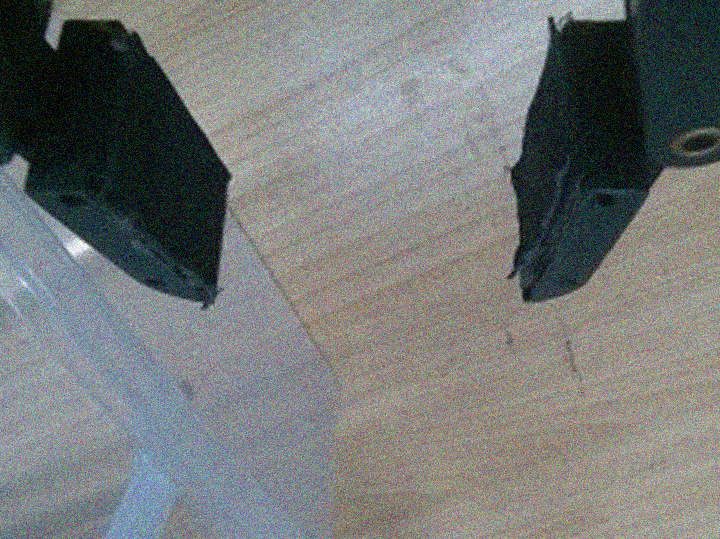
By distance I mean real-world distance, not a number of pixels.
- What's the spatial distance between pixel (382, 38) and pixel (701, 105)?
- From pixel (382, 38) to pixel (701, 105) it is 13.7 cm.
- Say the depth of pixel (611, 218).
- In this image, the depth of pixel (611, 218) is roughly 7.6 cm.
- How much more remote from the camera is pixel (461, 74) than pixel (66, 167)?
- The front-to-back separation from pixel (66, 167) back to pixel (461, 74) is 11.1 cm.
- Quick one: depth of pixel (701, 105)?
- The camera sees pixel (701, 105) at a depth of 6.0 cm.
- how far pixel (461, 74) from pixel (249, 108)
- A straight line from pixel (461, 74) to pixel (249, 108) would be 6.6 cm long.
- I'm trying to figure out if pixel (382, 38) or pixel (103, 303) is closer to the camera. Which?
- Depth-wise, of pixel (382, 38) and pixel (103, 303), the nearer is pixel (103, 303).
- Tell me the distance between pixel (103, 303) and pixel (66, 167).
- Pixel (103, 303) and pixel (66, 167) sit about 4.3 cm from each other.
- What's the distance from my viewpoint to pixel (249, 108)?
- Pixel (249, 108) appears at a camera distance of 19.6 cm.
